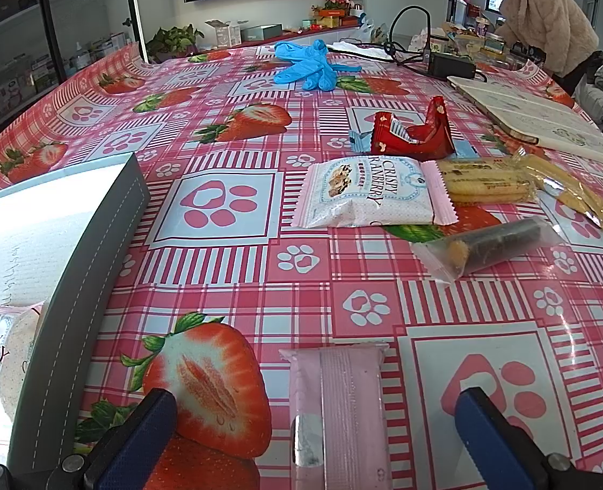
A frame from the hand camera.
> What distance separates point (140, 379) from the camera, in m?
0.114 meters.
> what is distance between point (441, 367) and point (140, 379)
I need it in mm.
121 millimeters.
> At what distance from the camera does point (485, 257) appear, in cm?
14.4 centimeters.
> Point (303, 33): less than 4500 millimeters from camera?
Yes.
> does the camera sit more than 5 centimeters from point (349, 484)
Yes.
